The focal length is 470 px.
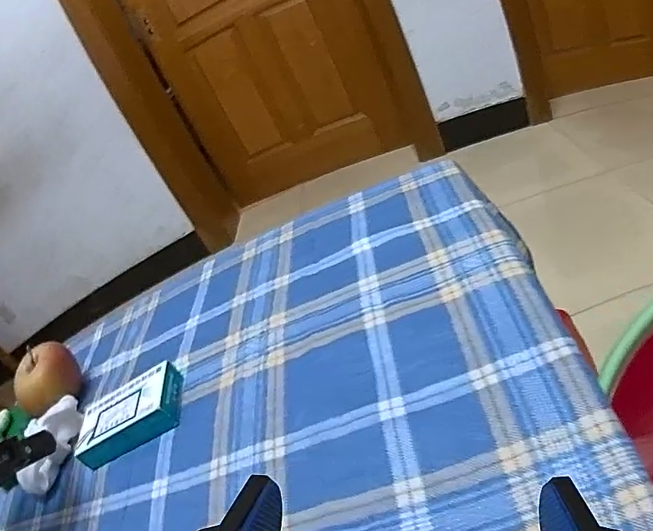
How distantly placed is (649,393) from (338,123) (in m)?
1.763

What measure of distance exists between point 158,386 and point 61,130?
165.2 cm

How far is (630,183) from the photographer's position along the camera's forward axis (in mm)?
1154

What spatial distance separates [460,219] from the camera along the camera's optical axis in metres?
0.324

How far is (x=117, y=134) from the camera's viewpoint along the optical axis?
1.587m

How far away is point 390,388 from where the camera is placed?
23.2 cm

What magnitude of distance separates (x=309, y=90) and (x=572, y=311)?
1.332 metres

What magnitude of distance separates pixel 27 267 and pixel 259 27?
1377 mm

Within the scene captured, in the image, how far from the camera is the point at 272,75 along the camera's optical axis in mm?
1771

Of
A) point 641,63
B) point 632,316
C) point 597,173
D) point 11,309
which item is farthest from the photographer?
point 11,309

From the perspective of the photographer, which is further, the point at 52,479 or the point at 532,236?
the point at 532,236

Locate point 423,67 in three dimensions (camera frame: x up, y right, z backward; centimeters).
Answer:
(70.3, 30.6, -154.0)

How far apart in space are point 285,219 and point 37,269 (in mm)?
1149

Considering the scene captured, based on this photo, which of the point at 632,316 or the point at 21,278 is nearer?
the point at 632,316

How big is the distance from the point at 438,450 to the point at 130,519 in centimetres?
19.3

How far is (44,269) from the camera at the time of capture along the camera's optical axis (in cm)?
185.4

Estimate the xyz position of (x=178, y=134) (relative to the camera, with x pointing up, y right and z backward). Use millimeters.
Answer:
(527, -590, -1766)

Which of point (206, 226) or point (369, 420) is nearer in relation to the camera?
point (369, 420)

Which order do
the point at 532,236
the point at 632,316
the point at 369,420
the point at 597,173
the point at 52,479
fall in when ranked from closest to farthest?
the point at 369,420, the point at 52,479, the point at 632,316, the point at 532,236, the point at 597,173

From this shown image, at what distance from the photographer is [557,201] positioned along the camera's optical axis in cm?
121.8

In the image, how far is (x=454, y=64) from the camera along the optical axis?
1.532 metres

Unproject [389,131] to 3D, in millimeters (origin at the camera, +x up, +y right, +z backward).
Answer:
(548, 235, -1865)

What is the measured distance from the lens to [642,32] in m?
1.583
